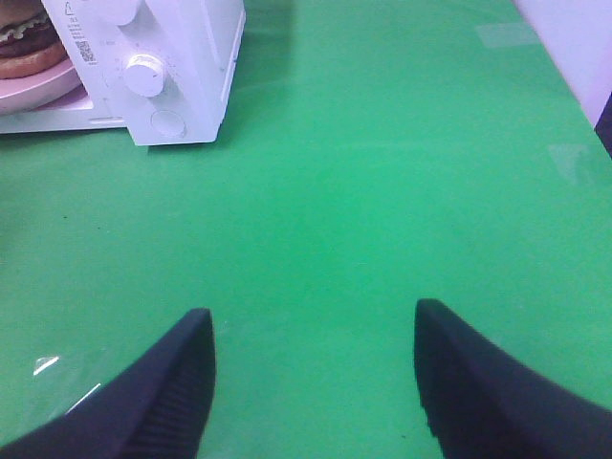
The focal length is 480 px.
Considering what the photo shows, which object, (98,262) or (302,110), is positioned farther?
(302,110)

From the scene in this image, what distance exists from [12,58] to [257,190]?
0.283 metres

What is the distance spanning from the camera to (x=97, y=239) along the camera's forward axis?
1.534 ft

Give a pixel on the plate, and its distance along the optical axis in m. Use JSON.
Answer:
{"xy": [43, 91], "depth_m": 0.482}

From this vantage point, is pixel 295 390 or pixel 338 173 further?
pixel 338 173

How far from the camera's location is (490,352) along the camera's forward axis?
9.1cm

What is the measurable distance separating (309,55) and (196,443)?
61.9cm

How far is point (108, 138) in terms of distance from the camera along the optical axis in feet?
1.855

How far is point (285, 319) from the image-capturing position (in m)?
0.398

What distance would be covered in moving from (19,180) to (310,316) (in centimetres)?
36.3

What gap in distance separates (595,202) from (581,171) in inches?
1.65

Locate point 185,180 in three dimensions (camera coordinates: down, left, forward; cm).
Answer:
(-3.4, 12.9, 51.2)

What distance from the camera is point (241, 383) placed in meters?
0.366

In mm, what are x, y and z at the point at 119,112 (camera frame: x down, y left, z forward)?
(-103, 193, 495)

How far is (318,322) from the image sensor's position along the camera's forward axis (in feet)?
1.294

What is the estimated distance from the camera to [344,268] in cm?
42.8

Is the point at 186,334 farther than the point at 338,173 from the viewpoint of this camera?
No

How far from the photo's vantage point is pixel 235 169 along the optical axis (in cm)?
51.8

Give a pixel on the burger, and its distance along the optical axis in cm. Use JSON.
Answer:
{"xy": [24, 49], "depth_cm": 49.2}
